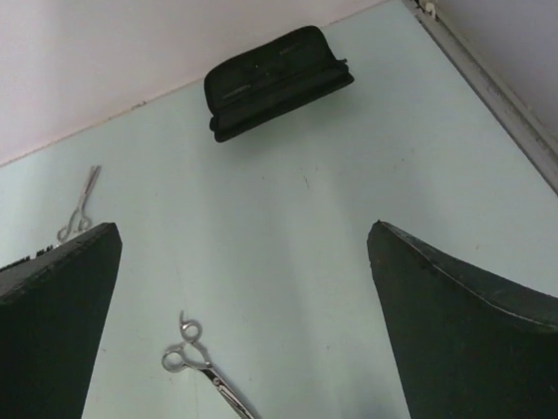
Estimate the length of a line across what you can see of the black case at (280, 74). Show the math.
True size ≈ 21.5 cm
Edge pixels: (209, 107), (331, 52)
Size in the image = √((331 - 209)² + (107 - 52)²) = 134 px
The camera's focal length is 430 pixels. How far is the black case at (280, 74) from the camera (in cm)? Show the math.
Depth = focal length × true size / size in the image = 430 × 21.5 / 134 = 69.0 cm
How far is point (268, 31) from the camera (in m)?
0.772
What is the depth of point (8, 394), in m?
0.081
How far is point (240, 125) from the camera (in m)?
0.628
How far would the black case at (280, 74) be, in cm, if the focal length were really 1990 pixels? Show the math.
Depth = focal length × true size / size in the image = 1990 × 21.5 / 134 = 319.3 cm
